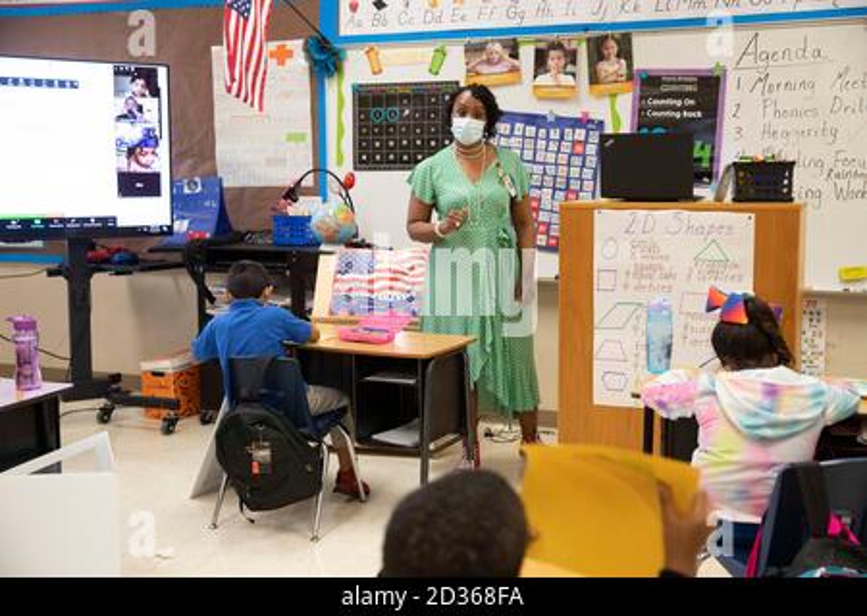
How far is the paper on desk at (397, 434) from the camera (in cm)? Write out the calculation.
Opposite edges: (372, 439), (418, 421)
True size: about 21.0 cm
Apparent size = sqrt((418 - 372)^2 + (439 - 421)^2) = 49 px
Focal length: about 1020 px
Distance from the camera = focal length * true size / apparent size = 1020 * 21.0 / 49 = 437.1 cm
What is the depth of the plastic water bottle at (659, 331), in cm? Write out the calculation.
Opposite edges: (659, 298), (659, 373)
True size: about 28.0 cm
Apparent size = 373 - 298 = 75 px
Distance from the camera = focal length * true size / apparent size = 1020 * 28.0 / 75 = 380.8 cm
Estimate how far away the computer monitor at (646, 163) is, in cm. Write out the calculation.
Opposite edges: (599, 167), (693, 167)
True size: about 35.9 cm
Apparent size = 693 - 599 = 94 px
Distance from the camera = focal length * true size / apparent size = 1020 * 35.9 / 94 = 389.6 cm
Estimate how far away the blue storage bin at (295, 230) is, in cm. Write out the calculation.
Opposite edges: (272, 239), (317, 239)
True size: about 24.6 cm
Apparent size = 317 - 272 = 45 px
Distance from the camera = focal length * true size / apparent size = 1020 * 24.6 / 45 = 557.6 cm
